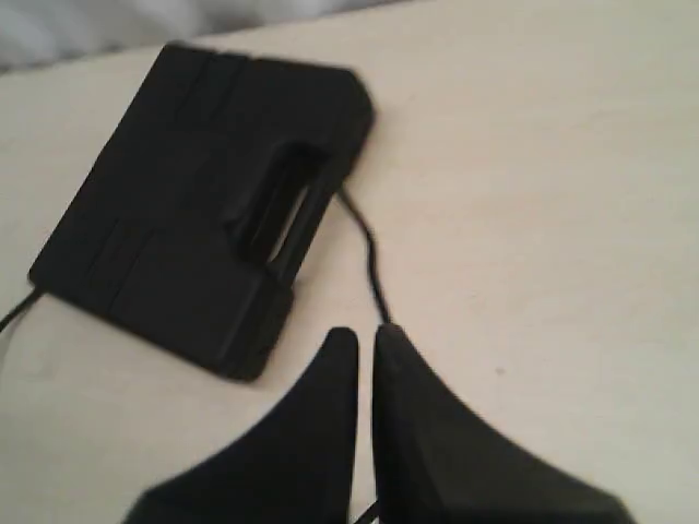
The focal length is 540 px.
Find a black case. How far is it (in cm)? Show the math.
Pixel: (176, 245)
Edges: (139, 334), (271, 60)
Span in pixels = sqrt((271 - 139)^2 + (334 - 60)^2) = 304 px
Physical span ≈ 24.6 cm
Depth = focal length * physical span / span in pixels = 540 * 24.6 / 304 = 43.7 cm
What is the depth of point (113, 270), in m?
0.41
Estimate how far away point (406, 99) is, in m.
0.49
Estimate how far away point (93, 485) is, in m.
0.40
